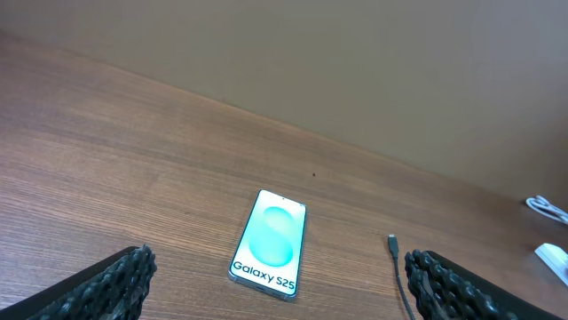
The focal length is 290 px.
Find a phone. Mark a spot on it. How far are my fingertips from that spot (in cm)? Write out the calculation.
Where the fingertips would meet: at (281, 262), depth ≈ 9.5 cm
Phone: at (264, 263), depth ≈ 29.2 cm
Forward = object depth − fingertip depth = 29.2 − 9.5 = 19.7 cm
Right of the fingertips ≈ -1.9 cm
Down from the fingertips ≈ 7.1 cm
Total distance = √(forward² + right² + down²) = √(19.7² + (-1.9)² + 7.1²) = 21.0 cm
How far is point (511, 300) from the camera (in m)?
0.063
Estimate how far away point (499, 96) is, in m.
0.613
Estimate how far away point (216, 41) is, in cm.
54.0
